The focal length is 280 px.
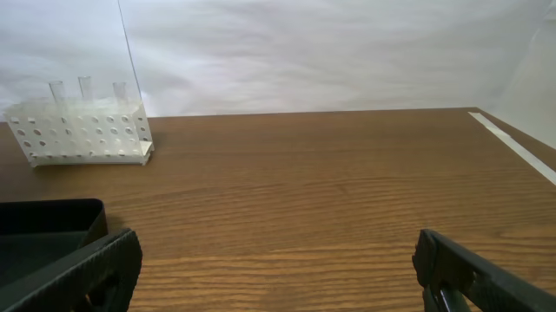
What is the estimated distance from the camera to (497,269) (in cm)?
6.9

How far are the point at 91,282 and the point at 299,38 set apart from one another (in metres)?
0.551

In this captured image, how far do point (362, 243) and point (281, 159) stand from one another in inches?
7.77

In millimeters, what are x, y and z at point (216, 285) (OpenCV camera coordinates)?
(-60, 123, 274)

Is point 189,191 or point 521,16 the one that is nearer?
point 189,191

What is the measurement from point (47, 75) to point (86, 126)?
231mm

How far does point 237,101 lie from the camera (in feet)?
1.998

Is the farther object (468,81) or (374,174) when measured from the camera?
(468,81)

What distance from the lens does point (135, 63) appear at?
1.785 ft

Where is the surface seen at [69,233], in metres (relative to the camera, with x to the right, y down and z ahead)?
(-0.240, 0.086, 0.322)

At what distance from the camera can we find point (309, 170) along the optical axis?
443 mm

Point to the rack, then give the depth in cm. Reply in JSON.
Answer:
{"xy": [82, 130], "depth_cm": 42.1}

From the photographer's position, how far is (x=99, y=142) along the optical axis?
1.418ft

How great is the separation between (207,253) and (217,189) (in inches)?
4.41

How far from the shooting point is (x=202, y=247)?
313 mm

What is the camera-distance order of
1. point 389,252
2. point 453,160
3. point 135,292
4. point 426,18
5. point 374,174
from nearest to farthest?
1. point 135,292
2. point 389,252
3. point 374,174
4. point 453,160
5. point 426,18

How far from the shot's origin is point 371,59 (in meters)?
0.581

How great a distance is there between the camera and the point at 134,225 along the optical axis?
0.338 m
